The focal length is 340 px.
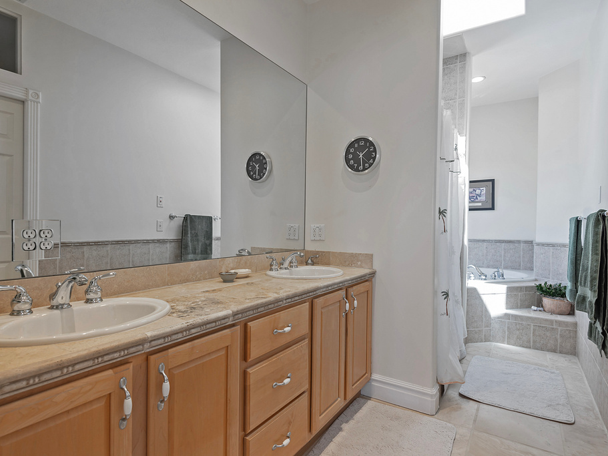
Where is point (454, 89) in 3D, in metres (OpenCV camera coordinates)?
(1.41, -1.30, 3.18)

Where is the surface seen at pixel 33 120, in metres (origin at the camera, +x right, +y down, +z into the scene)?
(-0.91, -0.36, 1.15)

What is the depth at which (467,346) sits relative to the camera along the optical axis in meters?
3.27

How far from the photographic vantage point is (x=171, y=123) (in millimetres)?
1624

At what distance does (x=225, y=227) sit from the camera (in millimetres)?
1937

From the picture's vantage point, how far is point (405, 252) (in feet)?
7.16

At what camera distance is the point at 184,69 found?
1.71m

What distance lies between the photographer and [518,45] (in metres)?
3.26

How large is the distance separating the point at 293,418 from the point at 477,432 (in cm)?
113

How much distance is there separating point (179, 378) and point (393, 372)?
5.33 ft

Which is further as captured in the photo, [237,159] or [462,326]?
[462,326]

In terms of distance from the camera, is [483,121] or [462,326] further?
[483,121]

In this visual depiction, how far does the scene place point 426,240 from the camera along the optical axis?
2115mm

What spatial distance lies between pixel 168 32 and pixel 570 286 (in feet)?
9.81

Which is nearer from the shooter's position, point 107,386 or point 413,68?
point 107,386

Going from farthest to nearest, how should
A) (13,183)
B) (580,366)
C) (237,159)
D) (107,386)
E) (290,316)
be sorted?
(580,366)
(237,159)
(290,316)
(13,183)
(107,386)

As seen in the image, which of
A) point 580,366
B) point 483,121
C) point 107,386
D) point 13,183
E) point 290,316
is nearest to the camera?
point 107,386

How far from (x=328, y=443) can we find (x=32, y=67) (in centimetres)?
207

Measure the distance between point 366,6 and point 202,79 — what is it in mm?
1332

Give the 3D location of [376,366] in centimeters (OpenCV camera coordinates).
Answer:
(49, 92, 227)

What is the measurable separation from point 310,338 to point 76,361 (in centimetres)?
107

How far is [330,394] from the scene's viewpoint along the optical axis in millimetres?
1792

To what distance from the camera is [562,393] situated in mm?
2340
